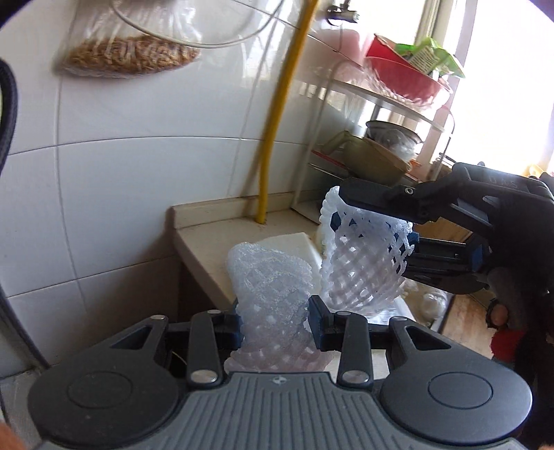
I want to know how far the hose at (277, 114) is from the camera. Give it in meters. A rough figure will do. 0.46 meters
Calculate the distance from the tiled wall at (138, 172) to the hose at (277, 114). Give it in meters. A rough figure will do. 0.28 meters
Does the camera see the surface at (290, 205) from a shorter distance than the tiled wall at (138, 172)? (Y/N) N
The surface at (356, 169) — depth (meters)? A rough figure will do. 0.59 meters
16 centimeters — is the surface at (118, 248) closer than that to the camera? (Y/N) N
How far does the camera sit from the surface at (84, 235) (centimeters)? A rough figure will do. 34 centimeters
